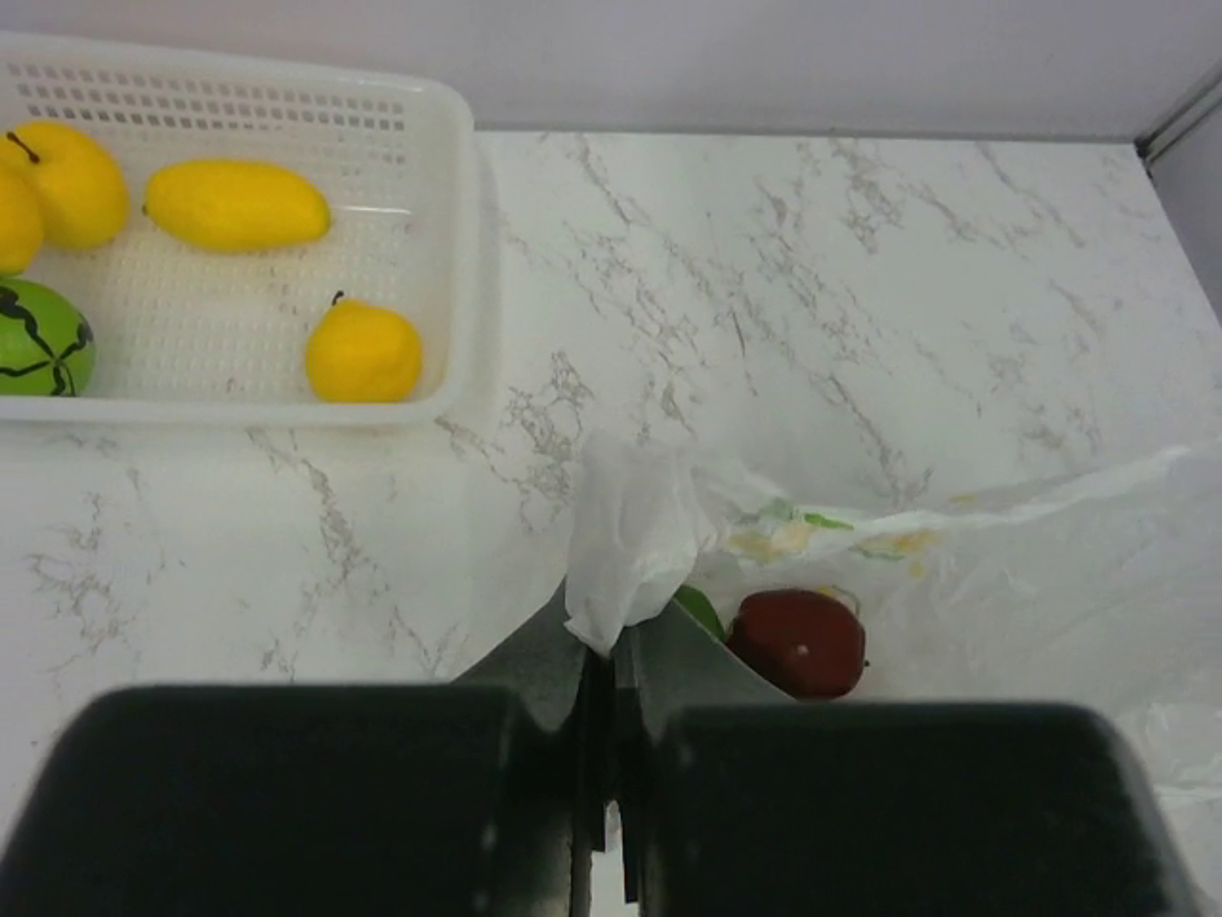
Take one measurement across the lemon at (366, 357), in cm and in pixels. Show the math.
Physical size ≈ 7.2 cm
Edges: (308, 340), (420, 374)
Size in pixels = √((420 − 308)² + (374 − 340)²) = 117 px
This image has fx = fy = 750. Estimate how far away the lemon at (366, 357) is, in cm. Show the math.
Depth = focal length × physical size ÷ size in pixels = 750 × 7.2 ÷ 117 = 46.2 cm
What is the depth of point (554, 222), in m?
0.63
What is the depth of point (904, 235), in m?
0.70
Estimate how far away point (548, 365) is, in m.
0.58
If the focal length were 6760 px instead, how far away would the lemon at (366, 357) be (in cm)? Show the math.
Depth = focal length × physical size ÷ size in pixels = 6760 × 7.2 ÷ 117 = 416.0 cm
